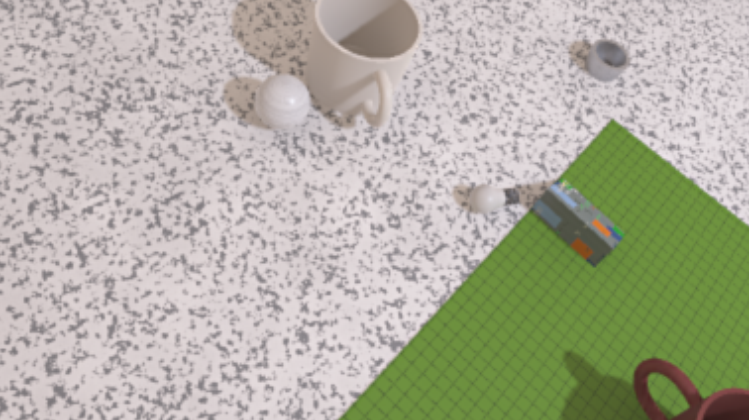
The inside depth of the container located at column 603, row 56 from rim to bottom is 2cm.
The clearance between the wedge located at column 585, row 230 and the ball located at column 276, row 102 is 19cm.
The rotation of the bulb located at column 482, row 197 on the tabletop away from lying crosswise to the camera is 13 degrees.
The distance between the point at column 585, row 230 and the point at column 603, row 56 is 22cm.
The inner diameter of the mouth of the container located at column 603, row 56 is 3cm.
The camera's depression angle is 57 degrees.
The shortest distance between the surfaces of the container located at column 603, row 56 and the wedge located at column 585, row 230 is 13cm.
